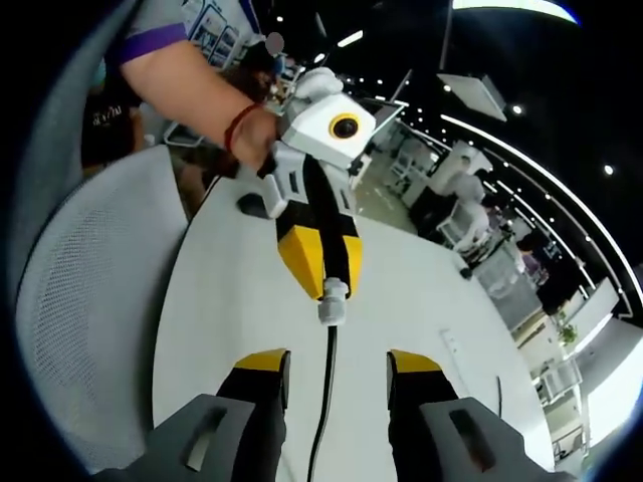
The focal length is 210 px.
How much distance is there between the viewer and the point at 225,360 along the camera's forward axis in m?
0.21

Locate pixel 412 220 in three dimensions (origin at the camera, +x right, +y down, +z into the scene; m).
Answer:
(1.436, -0.532, 3.580)

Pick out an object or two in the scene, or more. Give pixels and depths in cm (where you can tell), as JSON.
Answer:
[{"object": "gland", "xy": [333, 299], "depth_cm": 12.9}, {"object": "cable", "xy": [326, 392]}]

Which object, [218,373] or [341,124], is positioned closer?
[341,124]

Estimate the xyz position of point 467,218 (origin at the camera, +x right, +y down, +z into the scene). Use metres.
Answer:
(1.799, -0.422, 2.389)

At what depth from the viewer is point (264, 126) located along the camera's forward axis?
18.7 cm

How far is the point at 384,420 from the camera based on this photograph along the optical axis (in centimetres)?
23.7

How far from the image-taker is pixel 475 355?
1.474ft

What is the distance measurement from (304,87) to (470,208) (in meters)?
2.97

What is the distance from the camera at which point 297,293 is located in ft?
1.17

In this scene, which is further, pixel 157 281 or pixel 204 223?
pixel 204 223

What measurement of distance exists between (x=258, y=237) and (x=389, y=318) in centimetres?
31.4

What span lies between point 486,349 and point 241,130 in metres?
0.81

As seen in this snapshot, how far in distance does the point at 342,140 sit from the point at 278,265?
0.27 meters

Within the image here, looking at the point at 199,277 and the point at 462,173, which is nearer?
the point at 199,277

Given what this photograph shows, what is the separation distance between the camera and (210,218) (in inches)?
14.97

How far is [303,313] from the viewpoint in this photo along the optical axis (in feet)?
1.09

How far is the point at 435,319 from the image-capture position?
1.600ft
